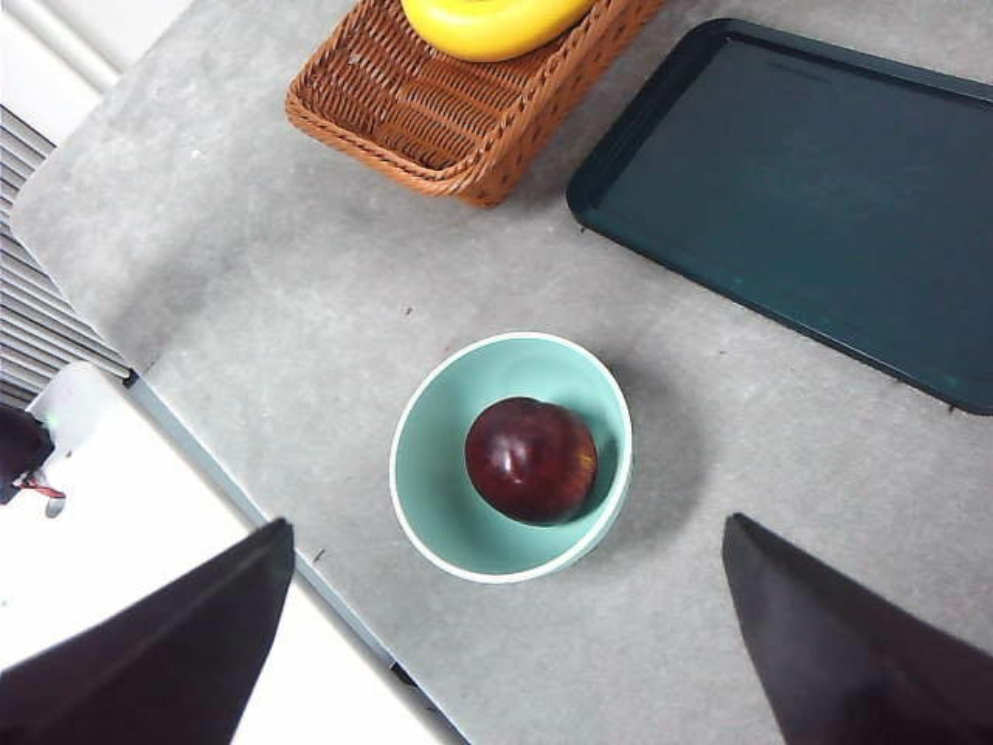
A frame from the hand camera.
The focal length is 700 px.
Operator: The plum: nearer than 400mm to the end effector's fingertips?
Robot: Yep
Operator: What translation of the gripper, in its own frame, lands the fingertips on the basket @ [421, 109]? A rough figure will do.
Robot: Left: 63mm; up: 65mm; forward: 439mm
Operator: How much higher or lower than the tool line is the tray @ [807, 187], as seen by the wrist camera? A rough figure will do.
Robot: Up: 27mm
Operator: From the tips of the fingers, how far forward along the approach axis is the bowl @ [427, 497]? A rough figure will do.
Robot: 200mm
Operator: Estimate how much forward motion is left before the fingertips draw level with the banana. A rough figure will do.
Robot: 403mm
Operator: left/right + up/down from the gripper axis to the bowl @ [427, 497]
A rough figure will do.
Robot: Left: 41mm; down: 114mm
